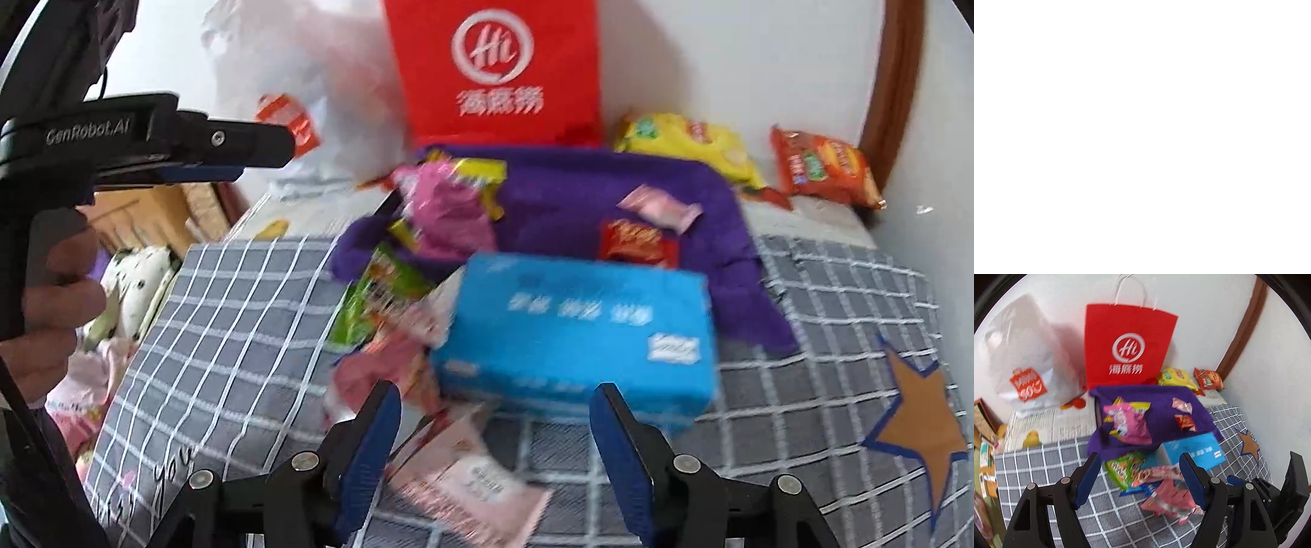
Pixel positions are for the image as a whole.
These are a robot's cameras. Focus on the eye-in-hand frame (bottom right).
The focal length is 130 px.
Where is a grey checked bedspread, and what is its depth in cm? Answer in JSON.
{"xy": [1047, 463], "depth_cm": 22.1}
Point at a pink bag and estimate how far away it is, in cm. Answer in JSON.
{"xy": [1130, 425], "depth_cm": 26.5}
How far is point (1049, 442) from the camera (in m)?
0.258
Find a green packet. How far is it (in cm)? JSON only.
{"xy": [1121, 470], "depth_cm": 23.5}
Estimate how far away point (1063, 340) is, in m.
0.294
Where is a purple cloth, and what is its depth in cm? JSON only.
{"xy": [1159, 404], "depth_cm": 41.0}
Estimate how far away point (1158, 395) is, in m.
0.433
